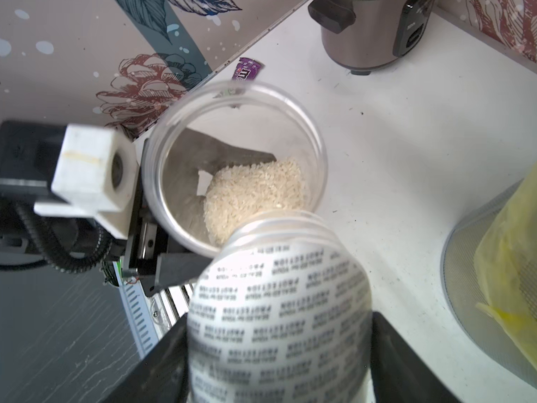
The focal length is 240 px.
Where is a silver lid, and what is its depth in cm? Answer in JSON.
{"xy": [279, 310], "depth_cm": 7.0}
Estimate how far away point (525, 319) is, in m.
0.177
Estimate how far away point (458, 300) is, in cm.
30.5
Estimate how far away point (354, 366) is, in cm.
7.6
